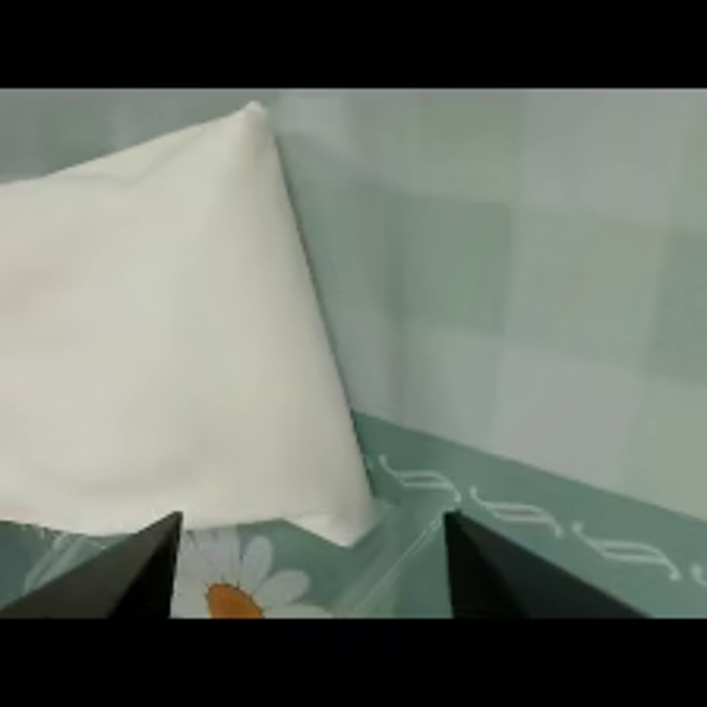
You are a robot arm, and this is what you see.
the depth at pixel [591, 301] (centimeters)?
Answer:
I'd say 19.8 cm.
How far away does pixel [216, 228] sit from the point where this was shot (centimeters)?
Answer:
I'd say 24.2 cm.
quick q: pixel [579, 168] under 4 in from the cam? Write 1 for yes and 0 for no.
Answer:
0
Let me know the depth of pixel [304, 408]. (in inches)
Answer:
Close to 10.0 in.
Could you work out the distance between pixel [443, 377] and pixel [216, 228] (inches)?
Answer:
Best guess: 3.5 in.
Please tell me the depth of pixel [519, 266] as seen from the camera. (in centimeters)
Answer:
Close to 20.5 cm.
